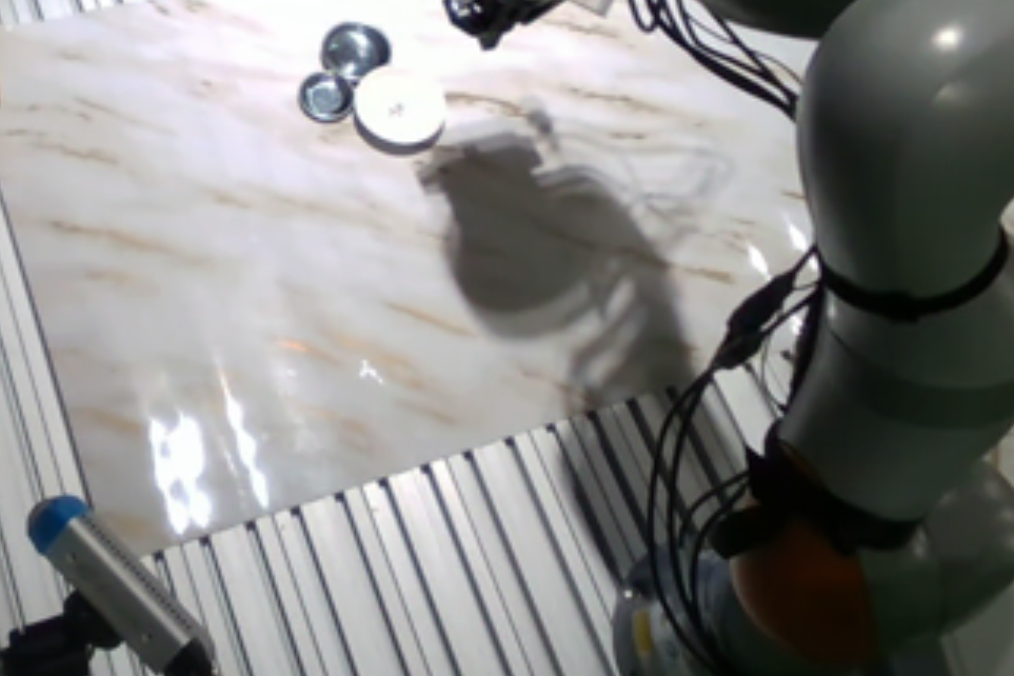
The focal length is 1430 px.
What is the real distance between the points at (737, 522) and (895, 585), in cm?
10.8
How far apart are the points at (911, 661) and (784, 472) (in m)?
0.16
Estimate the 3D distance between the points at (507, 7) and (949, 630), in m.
0.65
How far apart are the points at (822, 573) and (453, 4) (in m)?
0.62
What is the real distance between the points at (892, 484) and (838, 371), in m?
0.08
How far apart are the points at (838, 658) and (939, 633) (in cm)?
6.9
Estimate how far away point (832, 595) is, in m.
0.95
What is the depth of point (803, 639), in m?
0.97
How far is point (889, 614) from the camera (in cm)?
95.0
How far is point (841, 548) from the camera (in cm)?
93.2
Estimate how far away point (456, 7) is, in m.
1.32
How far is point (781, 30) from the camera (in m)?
0.92
